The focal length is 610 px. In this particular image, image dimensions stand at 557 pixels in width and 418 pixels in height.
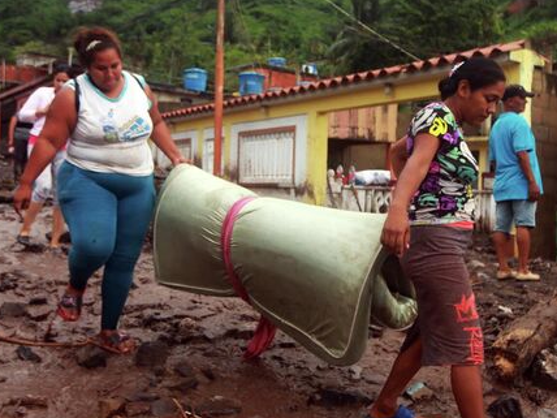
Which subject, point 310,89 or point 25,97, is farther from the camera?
point 25,97

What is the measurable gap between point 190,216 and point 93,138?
590 mm

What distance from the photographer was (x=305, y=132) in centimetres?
1279

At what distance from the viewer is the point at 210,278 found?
3.01m

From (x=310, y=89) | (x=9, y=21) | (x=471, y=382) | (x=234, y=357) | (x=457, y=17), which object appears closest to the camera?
(x=471, y=382)

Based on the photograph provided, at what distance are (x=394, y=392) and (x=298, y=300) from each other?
59 centimetres

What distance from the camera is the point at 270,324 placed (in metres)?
3.31

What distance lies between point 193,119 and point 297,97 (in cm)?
528

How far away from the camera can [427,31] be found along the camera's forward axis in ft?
92.0

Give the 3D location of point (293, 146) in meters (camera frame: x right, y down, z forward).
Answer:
(0.33, -1.35, 13.21)

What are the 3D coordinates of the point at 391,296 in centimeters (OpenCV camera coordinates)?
(49, 38, 266)

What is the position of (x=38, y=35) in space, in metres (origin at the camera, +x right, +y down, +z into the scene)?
(-22.49, -16.26, 58.87)

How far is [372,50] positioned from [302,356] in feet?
84.0

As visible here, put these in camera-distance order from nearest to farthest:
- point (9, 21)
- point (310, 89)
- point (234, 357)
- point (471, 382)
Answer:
point (471, 382) < point (234, 357) < point (310, 89) < point (9, 21)

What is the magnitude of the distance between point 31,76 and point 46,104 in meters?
41.7

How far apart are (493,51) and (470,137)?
9441mm

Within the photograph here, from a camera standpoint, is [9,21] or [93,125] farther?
[9,21]

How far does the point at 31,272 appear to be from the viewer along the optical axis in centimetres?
504

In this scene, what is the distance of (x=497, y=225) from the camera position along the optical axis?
5602mm

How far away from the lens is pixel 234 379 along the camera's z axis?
10.3 ft

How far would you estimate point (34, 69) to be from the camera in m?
43.9

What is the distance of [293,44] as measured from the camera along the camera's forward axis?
162 ft

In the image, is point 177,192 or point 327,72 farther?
point 327,72
